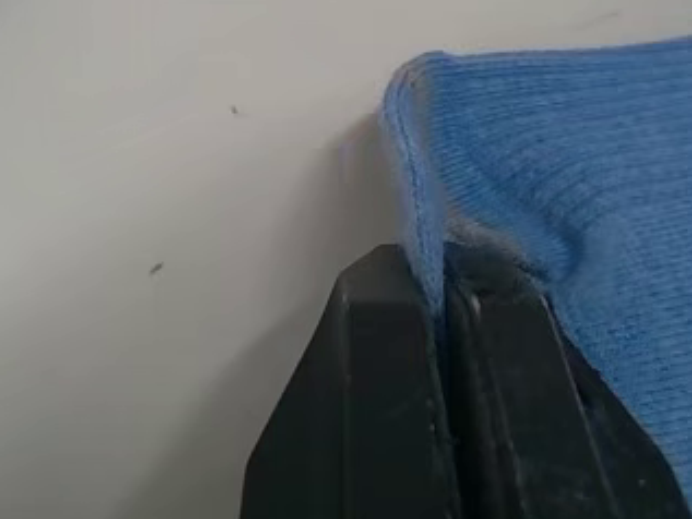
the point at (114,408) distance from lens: 11.8 centimetres
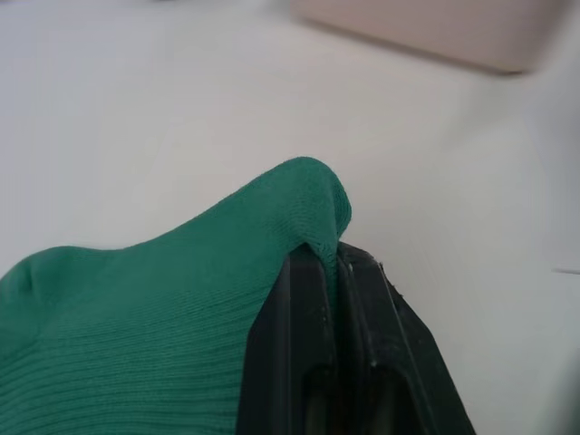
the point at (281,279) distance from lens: 7.2 centimetres
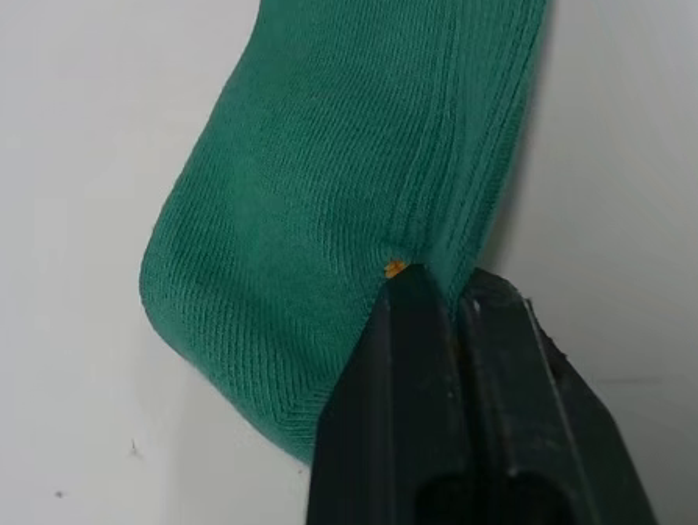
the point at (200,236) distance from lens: 11.3 centimetres
